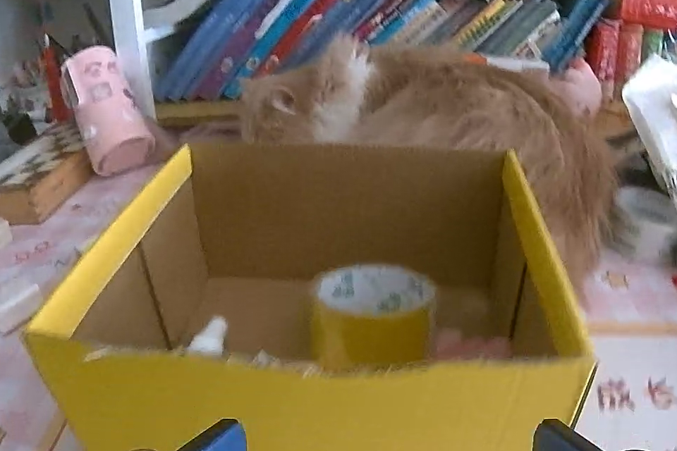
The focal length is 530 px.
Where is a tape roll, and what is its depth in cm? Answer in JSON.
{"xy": [359, 294], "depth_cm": 35.5}
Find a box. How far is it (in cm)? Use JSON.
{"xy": [233, 230], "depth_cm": 39.5}
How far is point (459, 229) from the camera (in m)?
0.38
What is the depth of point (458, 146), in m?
0.42
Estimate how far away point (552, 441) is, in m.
0.11
